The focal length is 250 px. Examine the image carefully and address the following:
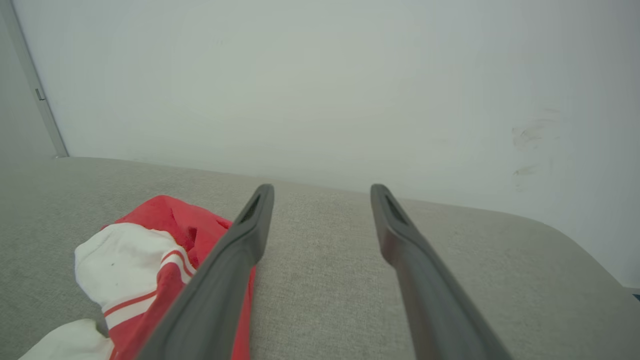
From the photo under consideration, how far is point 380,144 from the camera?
593mm

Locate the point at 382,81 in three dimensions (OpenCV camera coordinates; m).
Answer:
(0.140, -0.211, 0.539)

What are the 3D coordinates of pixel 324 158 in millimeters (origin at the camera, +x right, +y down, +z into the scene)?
(13, -47, 631)

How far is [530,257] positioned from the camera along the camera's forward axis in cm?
31.4

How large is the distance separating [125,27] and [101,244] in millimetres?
643

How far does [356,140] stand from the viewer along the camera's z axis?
1.964 feet

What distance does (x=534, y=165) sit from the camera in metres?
0.552

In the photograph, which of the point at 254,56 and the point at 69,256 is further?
the point at 254,56

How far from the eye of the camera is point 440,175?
59.7cm

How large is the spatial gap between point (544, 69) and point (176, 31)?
2.677 feet

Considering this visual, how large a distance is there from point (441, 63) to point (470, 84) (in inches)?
3.07

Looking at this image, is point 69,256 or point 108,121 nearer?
point 69,256

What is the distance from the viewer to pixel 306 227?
1.084 ft

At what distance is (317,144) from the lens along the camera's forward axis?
2.035 ft

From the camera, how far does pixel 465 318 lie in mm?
55

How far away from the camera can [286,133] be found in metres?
0.623

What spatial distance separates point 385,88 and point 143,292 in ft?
1.773

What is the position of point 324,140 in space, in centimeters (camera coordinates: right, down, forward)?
(1.2, -9.0, 61.3)

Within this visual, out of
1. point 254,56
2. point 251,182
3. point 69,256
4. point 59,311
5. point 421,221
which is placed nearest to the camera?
point 59,311

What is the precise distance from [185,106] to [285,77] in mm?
291

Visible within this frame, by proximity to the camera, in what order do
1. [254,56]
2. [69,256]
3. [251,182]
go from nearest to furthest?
1. [69,256]
2. [251,182]
3. [254,56]

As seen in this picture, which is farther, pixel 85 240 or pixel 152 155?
pixel 152 155

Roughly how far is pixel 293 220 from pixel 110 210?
0.852 feet
